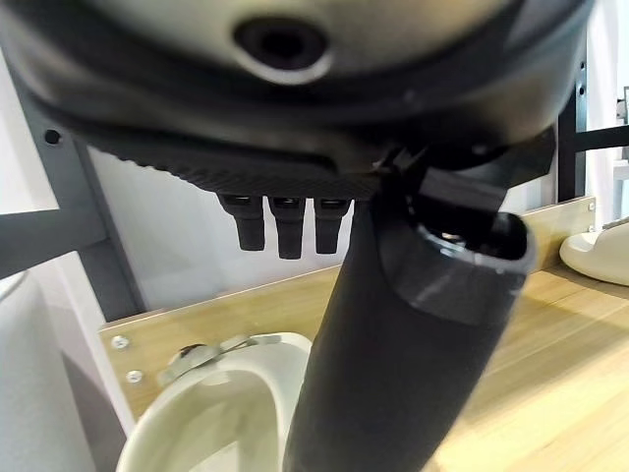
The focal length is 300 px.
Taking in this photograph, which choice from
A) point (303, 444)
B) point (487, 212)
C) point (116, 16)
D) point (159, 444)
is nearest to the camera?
point (116, 16)

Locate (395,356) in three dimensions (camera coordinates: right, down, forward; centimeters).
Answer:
(1.4, 2.3, 6.2)

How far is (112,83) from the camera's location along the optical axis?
1.82 inches

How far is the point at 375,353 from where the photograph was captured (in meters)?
0.064

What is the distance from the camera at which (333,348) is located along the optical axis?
0.073m

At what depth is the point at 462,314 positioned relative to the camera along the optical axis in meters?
0.056

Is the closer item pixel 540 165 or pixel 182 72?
pixel 182 72

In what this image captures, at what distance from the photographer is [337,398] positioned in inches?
2.95

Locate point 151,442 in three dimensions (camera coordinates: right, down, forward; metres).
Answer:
(-0.104, 0.114, 0.175)

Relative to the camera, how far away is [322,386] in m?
0.078

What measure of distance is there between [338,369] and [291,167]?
48 millimetres

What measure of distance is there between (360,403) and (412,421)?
0.50 inches

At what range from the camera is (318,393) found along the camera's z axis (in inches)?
3.15

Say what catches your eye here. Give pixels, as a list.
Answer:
- slipper (211,412)

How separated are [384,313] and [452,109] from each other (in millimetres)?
39

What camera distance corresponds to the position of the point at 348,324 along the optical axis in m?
0.068

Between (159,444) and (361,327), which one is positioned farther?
(159,444)
